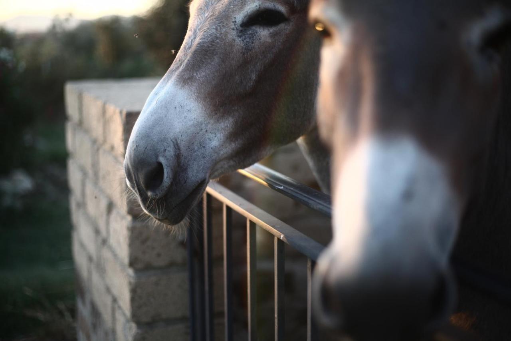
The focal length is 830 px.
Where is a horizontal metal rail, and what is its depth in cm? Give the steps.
Position in the image: (267, 221)
Edges: (208, 186), (319, 253)
Span in the image = √((319 − 208)² + (253 − 186)²) = 130 px
Real span ≈ 36.0 cm
Depth = focal length × real span / span in the image = 830 × 36.0 / 130 = 229.8 cm
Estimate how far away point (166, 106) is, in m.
2.387
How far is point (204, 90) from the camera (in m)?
2.454
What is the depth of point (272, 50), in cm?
254.1
